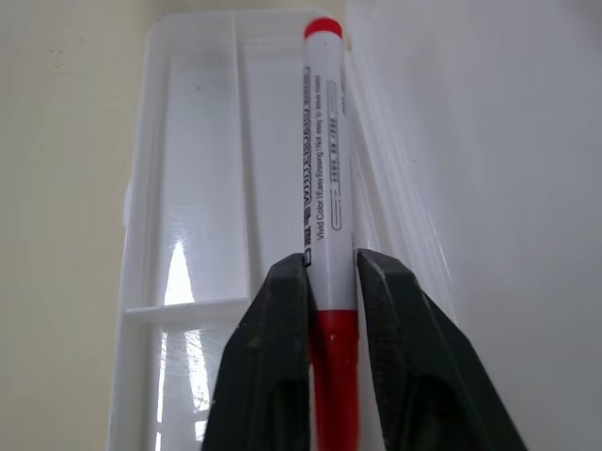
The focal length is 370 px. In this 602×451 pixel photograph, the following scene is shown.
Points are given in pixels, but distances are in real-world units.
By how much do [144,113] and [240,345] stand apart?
0.127 meters

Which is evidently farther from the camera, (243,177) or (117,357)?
(243,177)

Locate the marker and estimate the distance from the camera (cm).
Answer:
(324, 188), 10.0 cm

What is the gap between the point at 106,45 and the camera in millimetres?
177

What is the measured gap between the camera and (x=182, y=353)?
11.5 cm

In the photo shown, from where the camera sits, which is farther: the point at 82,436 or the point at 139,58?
the point at 139,58

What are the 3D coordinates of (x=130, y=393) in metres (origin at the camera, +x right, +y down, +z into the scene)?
(-0.049, 0.050, 0.110)

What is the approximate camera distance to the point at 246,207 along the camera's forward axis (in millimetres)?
138

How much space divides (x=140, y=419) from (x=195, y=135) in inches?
4.08

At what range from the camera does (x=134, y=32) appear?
0.591 ft

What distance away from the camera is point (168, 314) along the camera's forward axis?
0.119 meters

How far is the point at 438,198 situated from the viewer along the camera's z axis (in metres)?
0.139

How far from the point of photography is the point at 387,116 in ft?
0.474

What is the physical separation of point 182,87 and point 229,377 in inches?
5.49

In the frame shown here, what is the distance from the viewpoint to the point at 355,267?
0.095 metres

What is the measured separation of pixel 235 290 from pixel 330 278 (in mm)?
45

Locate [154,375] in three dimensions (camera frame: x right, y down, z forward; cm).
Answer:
(-4.3, 4.5, 11.2)
